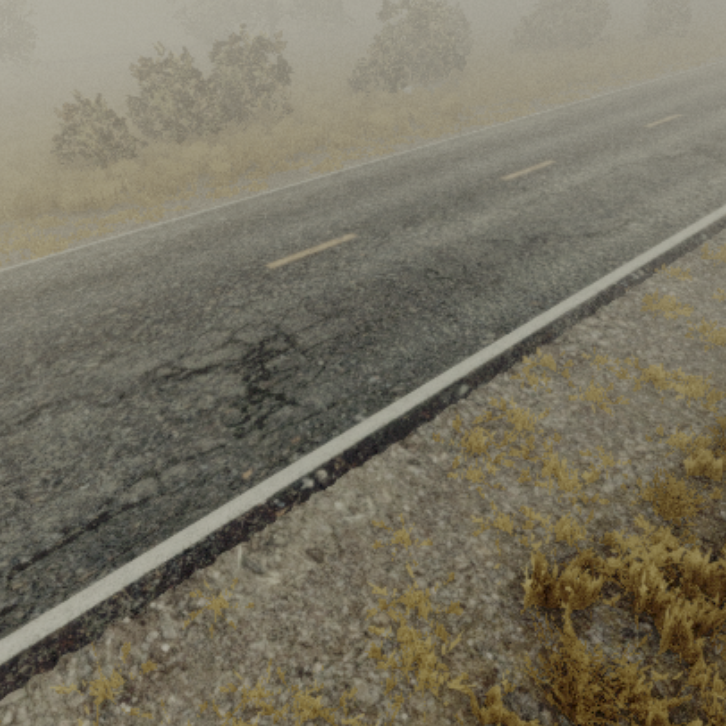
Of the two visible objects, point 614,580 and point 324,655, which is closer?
point 324,655

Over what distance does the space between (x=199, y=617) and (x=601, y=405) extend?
170 inches

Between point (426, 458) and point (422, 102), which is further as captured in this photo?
point (422, 102)

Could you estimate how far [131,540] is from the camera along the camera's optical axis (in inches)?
179

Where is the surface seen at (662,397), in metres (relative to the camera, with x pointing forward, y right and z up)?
(6.17, 2.99, -0.32)

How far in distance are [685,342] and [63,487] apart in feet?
22.7

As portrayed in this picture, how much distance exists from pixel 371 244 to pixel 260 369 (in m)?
3.69

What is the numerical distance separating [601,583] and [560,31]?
34600mm

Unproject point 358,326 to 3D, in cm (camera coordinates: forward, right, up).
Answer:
(714, -9, 48)

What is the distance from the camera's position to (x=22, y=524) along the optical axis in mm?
4605

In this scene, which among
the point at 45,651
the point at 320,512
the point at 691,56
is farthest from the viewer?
the point at 691,56

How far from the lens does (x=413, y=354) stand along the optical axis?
6.67 m

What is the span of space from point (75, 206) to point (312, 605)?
11.4 m

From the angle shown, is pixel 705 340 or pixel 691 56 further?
pixel 691 56

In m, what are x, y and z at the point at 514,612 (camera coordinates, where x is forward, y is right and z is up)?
(4.28, 1.03, -1.73)

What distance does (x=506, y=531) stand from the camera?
4.86 m

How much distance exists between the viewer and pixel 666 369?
669cm

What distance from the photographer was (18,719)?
3592 millimetres

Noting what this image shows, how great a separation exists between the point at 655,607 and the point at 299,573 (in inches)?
97.4

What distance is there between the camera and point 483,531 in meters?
4.85

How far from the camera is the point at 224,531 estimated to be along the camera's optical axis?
15.3 feet

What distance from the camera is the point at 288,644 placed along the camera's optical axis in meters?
4.05

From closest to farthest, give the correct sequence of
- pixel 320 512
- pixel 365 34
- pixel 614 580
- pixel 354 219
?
pixel 614 580 < pixel 320 512 < pixel 354 219 < pixel 365 34
